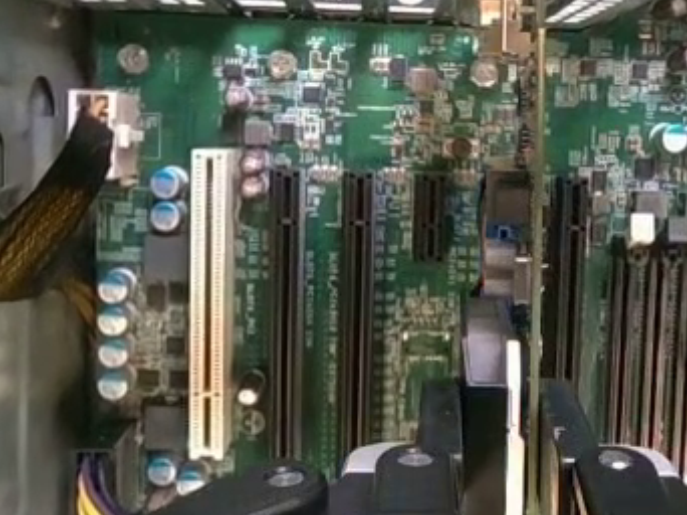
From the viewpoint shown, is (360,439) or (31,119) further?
(360,439)

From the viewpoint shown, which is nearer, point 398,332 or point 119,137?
point 119,137

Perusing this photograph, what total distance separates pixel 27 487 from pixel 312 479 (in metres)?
0.139

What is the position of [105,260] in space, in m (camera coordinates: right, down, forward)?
(-0.067, 0.000, 0.235)

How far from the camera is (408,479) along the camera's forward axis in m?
0.109

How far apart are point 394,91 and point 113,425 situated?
0.407 feet

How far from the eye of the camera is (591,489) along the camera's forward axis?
0.339ft

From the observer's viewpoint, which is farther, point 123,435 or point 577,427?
point 123,435

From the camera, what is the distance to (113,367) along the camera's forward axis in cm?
23.3

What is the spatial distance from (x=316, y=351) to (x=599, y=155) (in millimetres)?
102

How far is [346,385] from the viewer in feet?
0.771

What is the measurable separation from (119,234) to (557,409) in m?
0.144

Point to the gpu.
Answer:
[499, 258]

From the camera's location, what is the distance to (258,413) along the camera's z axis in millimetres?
239

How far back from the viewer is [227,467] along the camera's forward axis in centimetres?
24.3

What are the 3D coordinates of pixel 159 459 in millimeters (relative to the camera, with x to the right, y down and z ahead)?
(-52, 57, 237)

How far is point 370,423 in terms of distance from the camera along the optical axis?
238 mm

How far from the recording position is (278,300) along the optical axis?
23.2 cm
